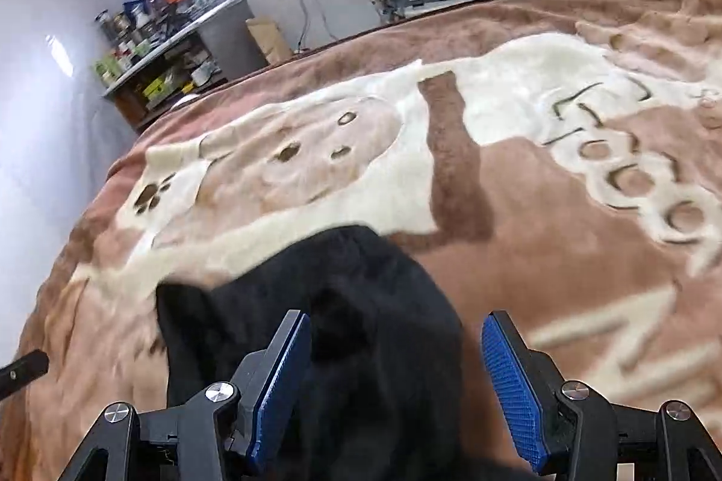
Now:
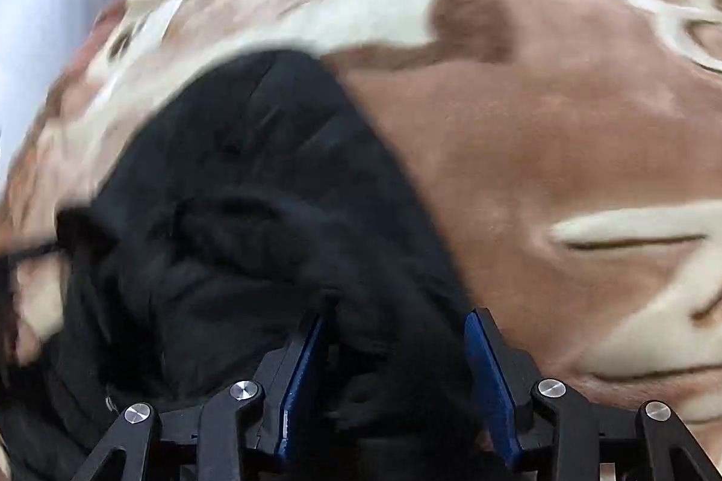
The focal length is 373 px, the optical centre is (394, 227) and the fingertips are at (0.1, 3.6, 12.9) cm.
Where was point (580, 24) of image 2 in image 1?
[534, 199]
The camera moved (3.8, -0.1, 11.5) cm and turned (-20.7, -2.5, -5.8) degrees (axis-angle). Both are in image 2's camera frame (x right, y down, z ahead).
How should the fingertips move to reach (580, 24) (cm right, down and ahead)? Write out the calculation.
Same point in image 1: (534, 199)
Lens distortion: too large to triangulate
Estimated depth ≈ 18.7 cm
Right of the camera ≈ 11.7 cm
Down from the camera ≈ -12.8 cm
From the fingertips = (right, down, depth) − fingertips = (11.7, -12.8, 18.7) − (0.1, 3.6, 12.9) = (11.6, -16.4, 5.8) cm
Between the fingers? no
